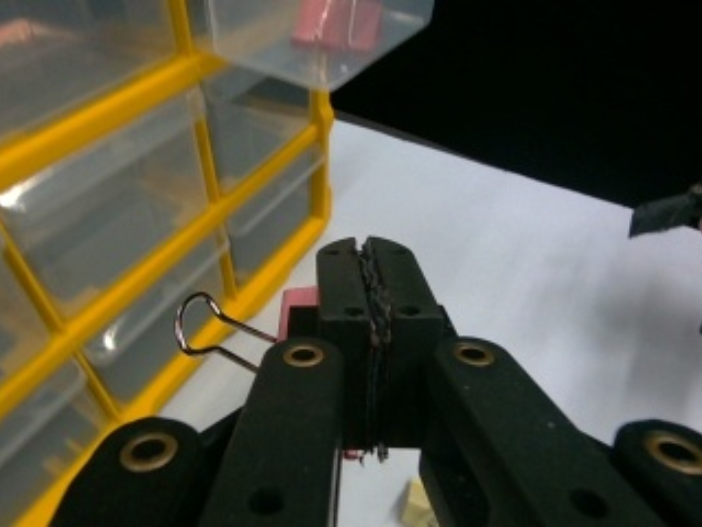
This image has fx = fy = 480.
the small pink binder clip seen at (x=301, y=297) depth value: 10.5 cm
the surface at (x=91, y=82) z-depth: 19.6 cm
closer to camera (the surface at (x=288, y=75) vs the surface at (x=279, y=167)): the surface at (x=288, y=75)
